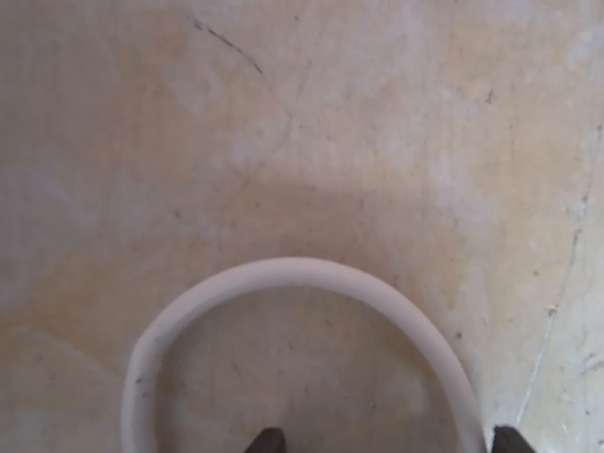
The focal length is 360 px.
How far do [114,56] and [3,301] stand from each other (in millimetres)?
66

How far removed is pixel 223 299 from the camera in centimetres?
10.3

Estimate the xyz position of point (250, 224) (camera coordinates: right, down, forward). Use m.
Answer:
(-0.013, 0.000, 0.105)

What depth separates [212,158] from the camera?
0.350 feet

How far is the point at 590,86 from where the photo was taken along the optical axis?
9.5cm

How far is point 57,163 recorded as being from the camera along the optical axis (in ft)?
0.364

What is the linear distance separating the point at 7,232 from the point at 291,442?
0.089m

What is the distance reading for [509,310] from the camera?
0.095m

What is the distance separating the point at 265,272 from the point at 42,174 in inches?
2.41

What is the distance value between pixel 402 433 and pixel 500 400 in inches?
1.21

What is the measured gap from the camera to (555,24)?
0.320ft

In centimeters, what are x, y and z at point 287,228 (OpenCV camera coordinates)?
(-0.3, 0.1, 10.4)

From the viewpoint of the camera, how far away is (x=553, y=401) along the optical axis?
0.092m

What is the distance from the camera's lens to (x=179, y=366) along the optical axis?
0.105 m

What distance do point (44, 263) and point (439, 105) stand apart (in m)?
0.113

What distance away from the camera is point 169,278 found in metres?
0.106

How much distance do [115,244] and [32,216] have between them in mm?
21

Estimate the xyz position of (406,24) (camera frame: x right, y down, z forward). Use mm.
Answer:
(31, -55, 103)
